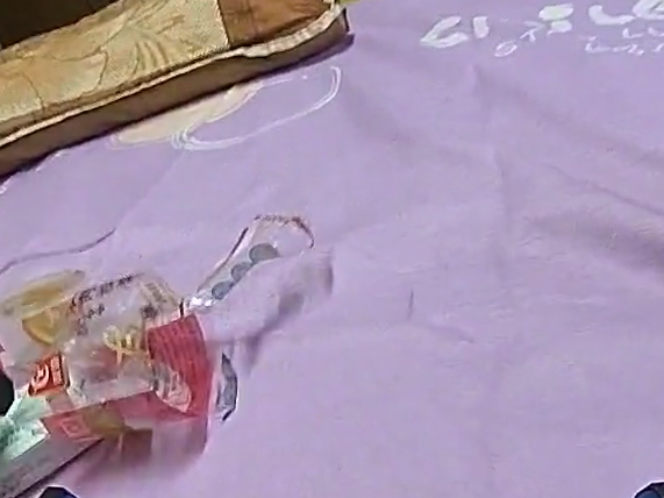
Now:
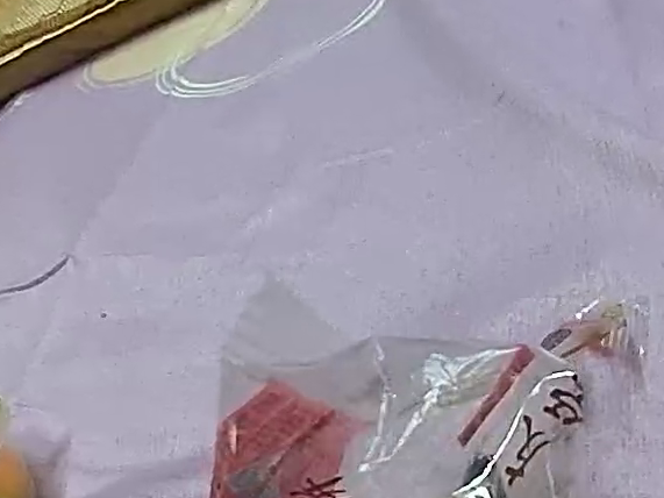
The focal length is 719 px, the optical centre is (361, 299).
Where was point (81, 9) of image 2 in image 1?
[114, 90]
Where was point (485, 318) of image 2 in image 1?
[369, 227]
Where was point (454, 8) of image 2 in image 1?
[380, 94]
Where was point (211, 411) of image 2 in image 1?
[211, 281]
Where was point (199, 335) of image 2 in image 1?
[205, 253]
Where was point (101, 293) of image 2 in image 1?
[138, 245]
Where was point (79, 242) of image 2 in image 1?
[120, 223]
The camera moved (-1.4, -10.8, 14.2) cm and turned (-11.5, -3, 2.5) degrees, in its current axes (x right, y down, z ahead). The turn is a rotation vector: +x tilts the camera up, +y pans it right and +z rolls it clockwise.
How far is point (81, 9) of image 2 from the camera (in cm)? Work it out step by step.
Same point in image 1: (114, 90)
Lens distortion: too large to triangulate
Depth ≈ 46.9 cm
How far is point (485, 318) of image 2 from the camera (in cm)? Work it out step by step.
Same point in image 1: (369, 227)
Lens distortion: small
With the camera's turn undone = (369, 227) rotated by (11.5, 3, -2.5) degrees = (401, 75)
Shift in y = 75 − 318 = -243 px
Pixels from centre = 75 − 299 = -224 px
Depth = (focal length × move down − pixels from centre × move ahead) ÷ shift = (719 × (-10.8) − (-224) × 14.2) ÷ (-243) = (-7765.2 − (-3180.8)) ÷ (-243) = -4584.4 ÷ (-243) = 18.9 cm
